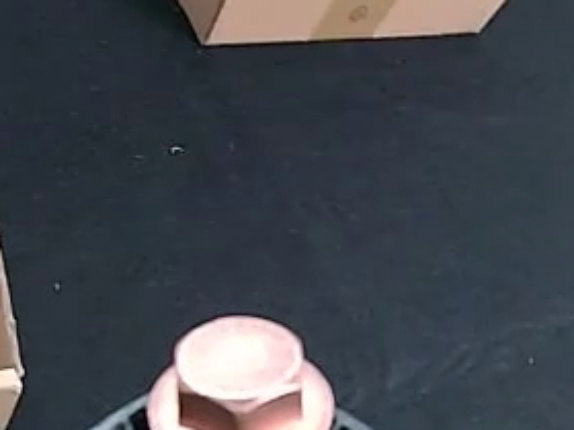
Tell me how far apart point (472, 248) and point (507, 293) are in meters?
0.028

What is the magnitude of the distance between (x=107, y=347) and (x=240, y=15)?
19.7cm

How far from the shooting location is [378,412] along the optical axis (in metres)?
0.378

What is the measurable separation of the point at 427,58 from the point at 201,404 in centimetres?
45.5

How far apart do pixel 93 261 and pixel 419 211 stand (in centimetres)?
16.7

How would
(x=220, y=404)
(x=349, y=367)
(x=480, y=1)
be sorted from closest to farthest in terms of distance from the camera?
(x=220, y=404) → (x=349, y=367) → (x=480, y=1)

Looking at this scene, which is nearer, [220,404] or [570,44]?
[220,404]

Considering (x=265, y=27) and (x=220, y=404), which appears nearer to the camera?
(x=220, y=404)

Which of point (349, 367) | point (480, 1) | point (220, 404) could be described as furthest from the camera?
point (480, 1)

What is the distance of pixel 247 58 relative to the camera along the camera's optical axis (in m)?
0.485

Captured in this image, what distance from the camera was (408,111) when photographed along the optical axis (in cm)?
50.6

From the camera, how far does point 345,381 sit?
0.381 metres

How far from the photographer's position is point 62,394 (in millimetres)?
334

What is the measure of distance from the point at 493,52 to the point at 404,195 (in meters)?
0.156

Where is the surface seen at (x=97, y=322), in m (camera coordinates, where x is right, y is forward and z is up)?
(-0.072, 0.356, -0.041)

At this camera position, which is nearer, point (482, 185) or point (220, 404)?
point (220, 404)

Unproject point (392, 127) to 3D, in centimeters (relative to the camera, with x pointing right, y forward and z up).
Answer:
(5.6, 49.2, 4.6)

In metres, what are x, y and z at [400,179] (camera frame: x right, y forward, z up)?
(0.057, 0.469, 0.018)

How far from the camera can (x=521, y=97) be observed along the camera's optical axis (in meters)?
0.552

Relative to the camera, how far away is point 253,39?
0.492 meters

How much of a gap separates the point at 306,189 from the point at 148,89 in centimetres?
8.8

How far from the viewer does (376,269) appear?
16.71 inches

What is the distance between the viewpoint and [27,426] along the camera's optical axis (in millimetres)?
323
